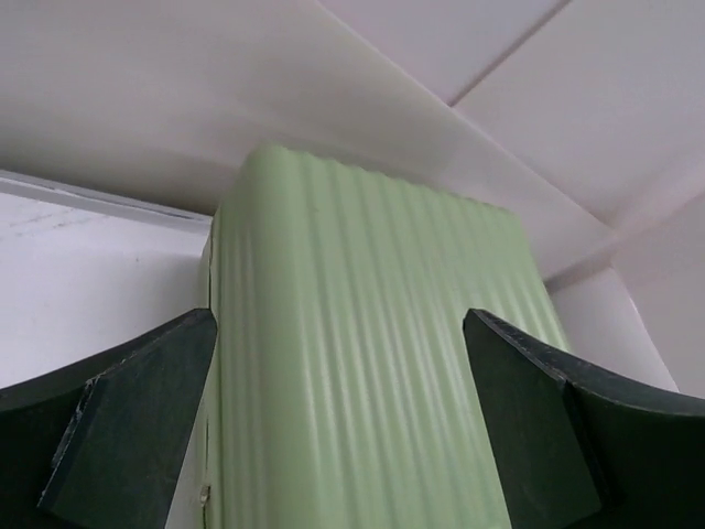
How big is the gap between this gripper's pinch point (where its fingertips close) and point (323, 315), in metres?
0.202

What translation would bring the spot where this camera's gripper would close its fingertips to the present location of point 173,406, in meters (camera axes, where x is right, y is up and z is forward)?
(-0.045, -0.021, -0.030)

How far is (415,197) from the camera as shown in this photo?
0.492 meters

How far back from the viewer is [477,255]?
503mm

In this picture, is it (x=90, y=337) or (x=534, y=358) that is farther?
(x=90, y=337)

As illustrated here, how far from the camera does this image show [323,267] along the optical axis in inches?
14.76

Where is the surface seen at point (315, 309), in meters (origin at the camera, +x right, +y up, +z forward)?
(-0.032, -0.031, 0.349)

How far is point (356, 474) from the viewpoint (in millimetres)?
295

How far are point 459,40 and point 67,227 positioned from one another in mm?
539

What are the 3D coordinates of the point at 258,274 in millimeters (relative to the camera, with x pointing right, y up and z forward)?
(-81, -4, 358)

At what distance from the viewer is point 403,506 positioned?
0.300 metres

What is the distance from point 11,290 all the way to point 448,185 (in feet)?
2.011

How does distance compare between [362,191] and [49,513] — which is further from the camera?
[362,191]

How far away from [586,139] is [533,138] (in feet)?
0.298

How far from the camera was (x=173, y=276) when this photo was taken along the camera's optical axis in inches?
22.69

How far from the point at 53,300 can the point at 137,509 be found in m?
0.488

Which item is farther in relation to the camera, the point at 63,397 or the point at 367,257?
the point at 367,257

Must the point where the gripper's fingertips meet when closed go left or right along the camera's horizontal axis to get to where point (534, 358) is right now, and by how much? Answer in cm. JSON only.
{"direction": "right", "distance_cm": 4.7}

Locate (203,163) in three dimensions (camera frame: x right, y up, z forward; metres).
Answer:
(-0.216, 0.152, 0.610)

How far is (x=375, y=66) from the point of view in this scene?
0.529 meters

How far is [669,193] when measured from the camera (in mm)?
790

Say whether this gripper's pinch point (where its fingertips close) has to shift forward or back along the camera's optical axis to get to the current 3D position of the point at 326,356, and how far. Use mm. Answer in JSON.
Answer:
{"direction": "forward", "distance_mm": 182}

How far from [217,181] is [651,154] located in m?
0.712

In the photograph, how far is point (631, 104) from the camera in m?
0.622

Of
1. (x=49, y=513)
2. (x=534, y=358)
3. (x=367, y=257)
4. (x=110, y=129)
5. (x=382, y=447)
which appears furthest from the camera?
(x=110, y=129)

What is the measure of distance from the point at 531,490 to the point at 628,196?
2.876 feet

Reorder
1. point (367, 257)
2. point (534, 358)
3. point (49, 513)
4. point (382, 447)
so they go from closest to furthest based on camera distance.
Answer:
point (49, 513)
point (534, 358)
point (382, 447)
point (367, 257)
